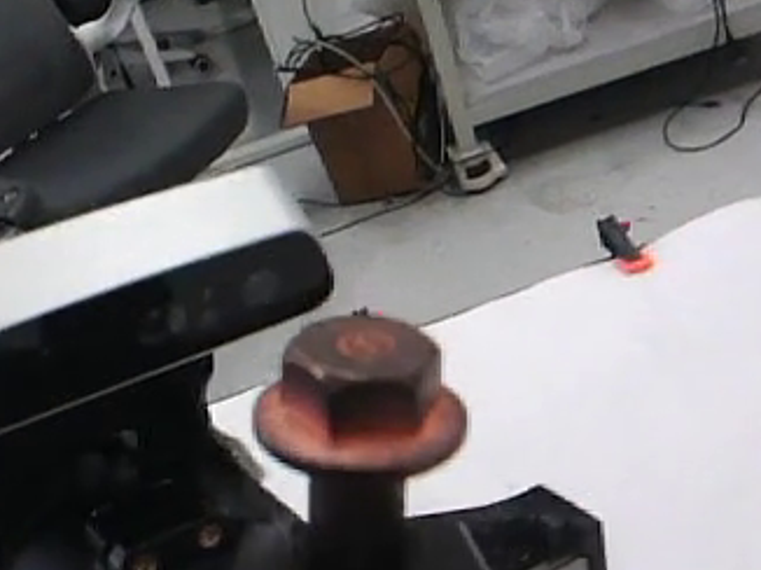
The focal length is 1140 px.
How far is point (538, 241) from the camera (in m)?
2.125
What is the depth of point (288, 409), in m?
0.102
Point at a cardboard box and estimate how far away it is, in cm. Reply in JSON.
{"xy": [365, 148], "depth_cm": 230.8}
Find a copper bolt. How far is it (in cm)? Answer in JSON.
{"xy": [358, 414], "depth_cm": 9.8}
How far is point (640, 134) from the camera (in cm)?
236.0
